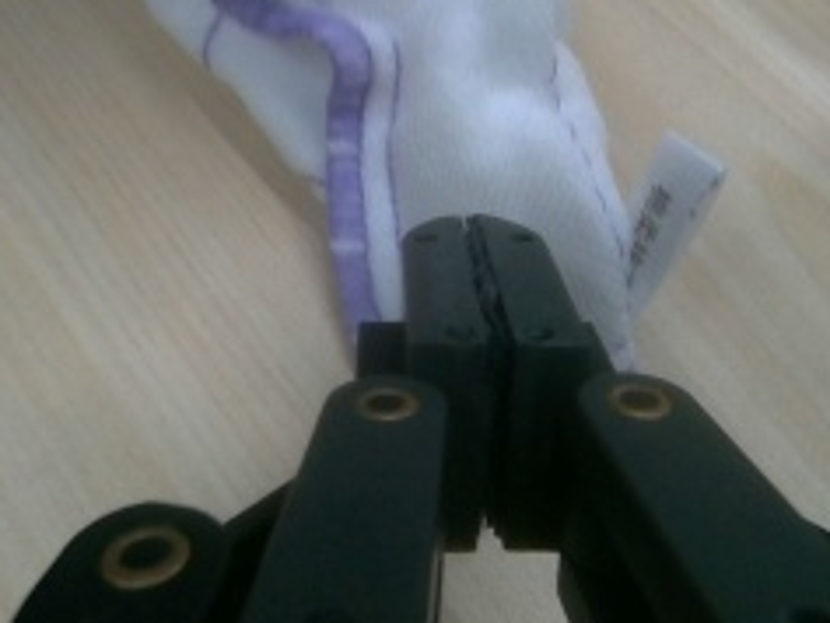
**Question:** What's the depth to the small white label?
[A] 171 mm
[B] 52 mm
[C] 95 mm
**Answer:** [C]

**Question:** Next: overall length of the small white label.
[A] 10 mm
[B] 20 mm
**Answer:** [B]

